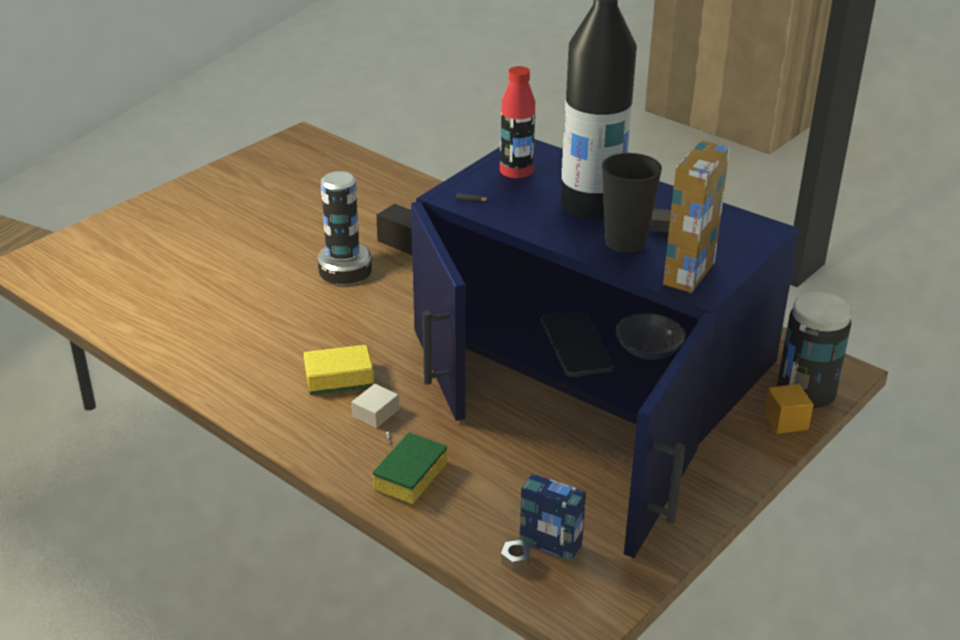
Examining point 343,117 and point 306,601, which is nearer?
point 306,601

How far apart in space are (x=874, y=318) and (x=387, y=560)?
59.20 inches

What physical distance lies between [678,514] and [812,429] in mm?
262

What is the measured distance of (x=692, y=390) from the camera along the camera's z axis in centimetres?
154.0

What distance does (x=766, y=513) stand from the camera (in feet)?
8.879

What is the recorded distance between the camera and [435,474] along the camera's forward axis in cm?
162.3

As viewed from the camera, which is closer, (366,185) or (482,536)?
(482,536)

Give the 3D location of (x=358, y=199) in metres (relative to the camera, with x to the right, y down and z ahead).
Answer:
(-0.213, -0.211, 2.219)

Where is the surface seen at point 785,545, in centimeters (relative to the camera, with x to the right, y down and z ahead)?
(63.3, 46.8, 262.8)

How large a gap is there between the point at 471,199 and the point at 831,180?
1822 mm

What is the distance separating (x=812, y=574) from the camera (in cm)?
256.2

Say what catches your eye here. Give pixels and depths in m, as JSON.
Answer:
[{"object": "nut", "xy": [516, 550], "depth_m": 1.512}, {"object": "bottle", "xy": [517, 125], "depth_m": 1.775}]

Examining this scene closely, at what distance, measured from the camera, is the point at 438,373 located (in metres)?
1.693

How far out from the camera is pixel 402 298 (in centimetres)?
196.5

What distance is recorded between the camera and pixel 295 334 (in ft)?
6.181

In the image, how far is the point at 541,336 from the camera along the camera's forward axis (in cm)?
185.2

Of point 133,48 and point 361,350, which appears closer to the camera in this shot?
point 361,350

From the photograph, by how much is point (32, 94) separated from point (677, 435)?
2970 millimetres
